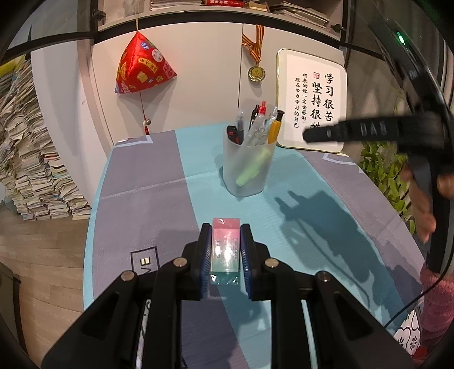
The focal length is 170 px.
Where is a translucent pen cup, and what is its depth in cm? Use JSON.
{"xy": [246, 164], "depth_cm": 22.7}
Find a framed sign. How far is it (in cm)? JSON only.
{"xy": [311, 82], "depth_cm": 31.8}
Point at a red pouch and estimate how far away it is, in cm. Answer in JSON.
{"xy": [144, 68], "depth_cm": 33.1}
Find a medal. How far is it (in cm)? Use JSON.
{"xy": [256, 73], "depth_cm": 53.6}
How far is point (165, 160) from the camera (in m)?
0.33
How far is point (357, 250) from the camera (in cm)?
19.9
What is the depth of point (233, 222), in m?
0.12
